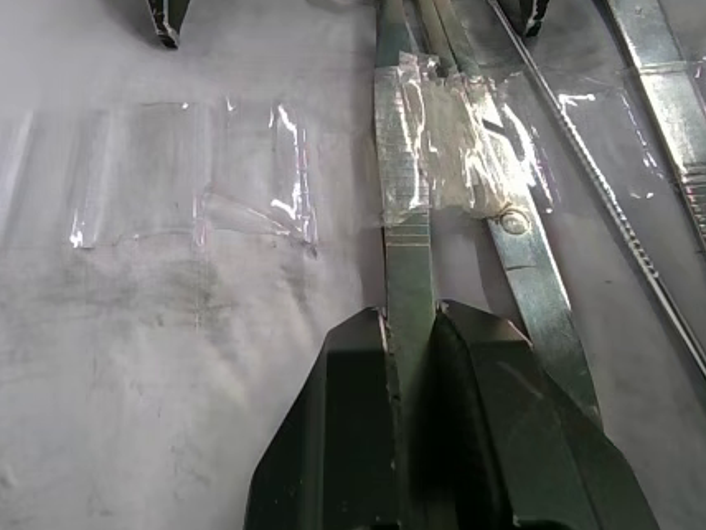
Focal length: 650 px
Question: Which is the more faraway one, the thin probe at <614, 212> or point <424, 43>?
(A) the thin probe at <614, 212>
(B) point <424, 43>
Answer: (B) point <424, 43>

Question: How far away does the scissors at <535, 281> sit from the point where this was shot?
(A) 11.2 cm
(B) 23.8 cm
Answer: (A) 11.2 cm

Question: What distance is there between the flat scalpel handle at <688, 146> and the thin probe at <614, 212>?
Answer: 2.2 cm

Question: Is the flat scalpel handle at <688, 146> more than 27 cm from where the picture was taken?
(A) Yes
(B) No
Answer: (B) No

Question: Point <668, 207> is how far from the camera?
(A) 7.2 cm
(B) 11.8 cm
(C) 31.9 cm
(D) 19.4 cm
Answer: (B) 11.8 cm

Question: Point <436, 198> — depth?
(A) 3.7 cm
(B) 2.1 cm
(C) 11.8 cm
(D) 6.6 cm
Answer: (C) 11.8 cm

